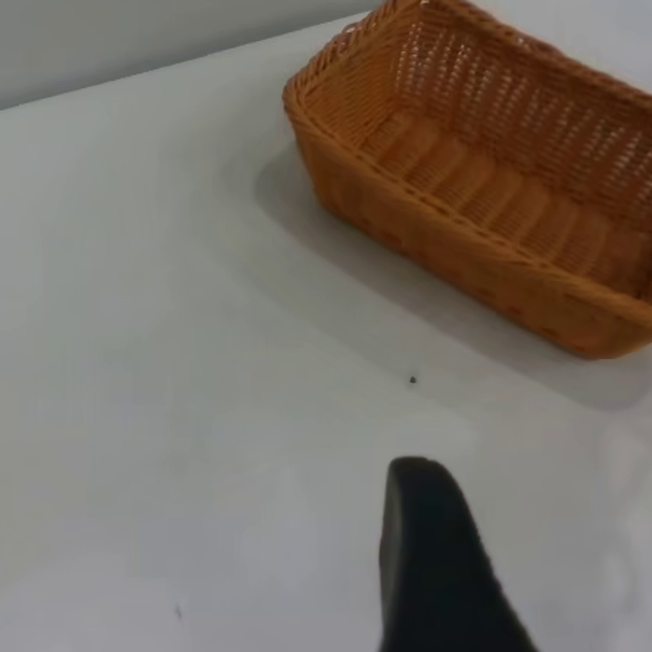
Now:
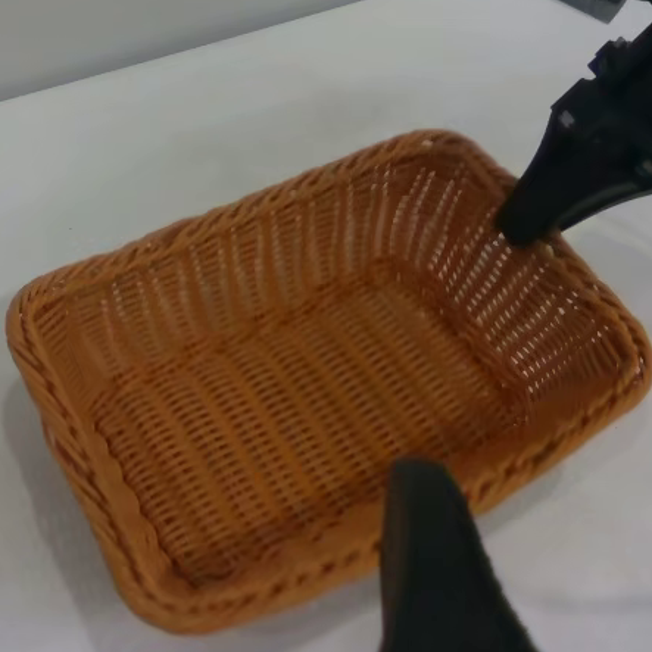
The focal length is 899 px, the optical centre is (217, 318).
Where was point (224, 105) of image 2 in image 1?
[222, 116]
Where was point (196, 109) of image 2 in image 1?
[194, 120]
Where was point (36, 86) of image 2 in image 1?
[35, 95]
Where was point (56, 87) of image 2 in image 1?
[55, 97]
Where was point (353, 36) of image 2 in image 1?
hidden
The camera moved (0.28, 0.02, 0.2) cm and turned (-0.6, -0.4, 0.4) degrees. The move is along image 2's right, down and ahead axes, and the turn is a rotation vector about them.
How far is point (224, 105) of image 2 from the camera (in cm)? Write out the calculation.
Same point in image 1: (222, 116)
Lens distortion: small
Without the rotation = (222, 116) rotated by (0.6, 0.4, -0.4) degrees = (227, 106)
Disparity in x = 227 - 224 = 3 px, too small to triangulate
Depth ≈ 70.2 cm
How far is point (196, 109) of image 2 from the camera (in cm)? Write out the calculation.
Same point in image 1: (194, 120)
Lens distortion: small
Without the rotation = (194, 120) rotated by (0.6, 0.4, -0.4) degrees = (199, 110)
Disparity in x = 199 - 196 = 3 px, too small to triangulate
Depth ≈ 69.5 cm
